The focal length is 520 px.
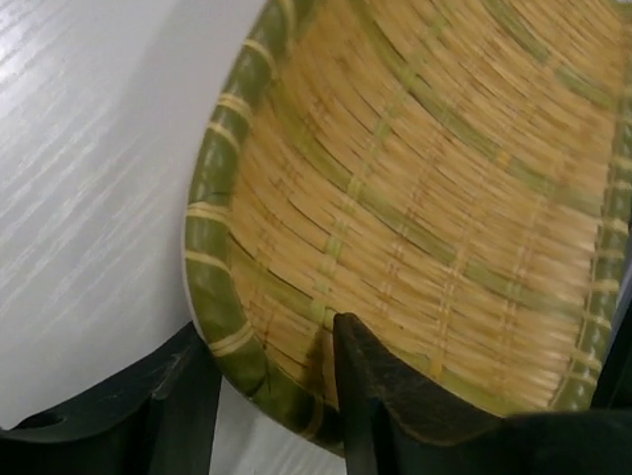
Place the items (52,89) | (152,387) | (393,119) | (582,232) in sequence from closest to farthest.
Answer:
(152,387) → (52,89) → (393,119) → (582,232)

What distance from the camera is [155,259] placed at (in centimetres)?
14.1

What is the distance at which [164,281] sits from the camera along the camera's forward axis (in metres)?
0.14

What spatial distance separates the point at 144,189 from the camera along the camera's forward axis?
14.1 centimetres

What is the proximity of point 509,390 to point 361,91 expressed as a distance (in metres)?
0.12

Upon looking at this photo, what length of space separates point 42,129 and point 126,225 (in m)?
0.03

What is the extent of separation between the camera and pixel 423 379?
0.09 meters

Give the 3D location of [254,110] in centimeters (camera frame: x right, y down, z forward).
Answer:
(-1.5, -3.1, 12.8)

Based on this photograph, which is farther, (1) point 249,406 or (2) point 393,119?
(2) point 393,119

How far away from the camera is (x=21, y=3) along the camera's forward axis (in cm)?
12.8

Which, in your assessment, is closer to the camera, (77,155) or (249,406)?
(77,155)

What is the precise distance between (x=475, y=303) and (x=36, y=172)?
146 millimetres

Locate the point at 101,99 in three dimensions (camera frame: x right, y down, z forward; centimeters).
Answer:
(-5.7, -3.6, 13.6)

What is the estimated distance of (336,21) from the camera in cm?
15.6

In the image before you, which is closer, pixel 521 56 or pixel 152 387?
pixel 152 387

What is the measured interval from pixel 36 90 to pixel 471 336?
0.507 feet

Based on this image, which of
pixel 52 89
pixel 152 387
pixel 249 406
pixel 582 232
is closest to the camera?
pixel 152 387

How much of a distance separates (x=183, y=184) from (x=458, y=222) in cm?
9.9

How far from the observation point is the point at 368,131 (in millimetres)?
171

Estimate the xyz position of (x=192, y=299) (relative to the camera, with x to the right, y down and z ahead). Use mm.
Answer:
(-28, 14, 116)

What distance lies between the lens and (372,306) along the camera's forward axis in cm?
16.5

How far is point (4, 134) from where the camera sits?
0.405 ft

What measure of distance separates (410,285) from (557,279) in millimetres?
62
